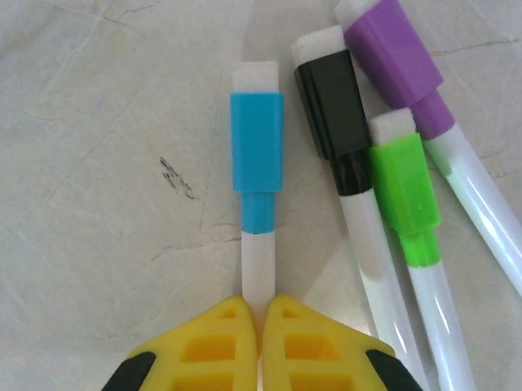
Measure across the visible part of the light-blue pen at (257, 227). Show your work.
True size ≈ 6.2 cm
Edges: (257, 62), (257, 330)
Apparent size = 330 − 62 = 268 px
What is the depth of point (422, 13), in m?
0.08
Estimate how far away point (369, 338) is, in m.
0.07
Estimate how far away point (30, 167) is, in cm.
8.6
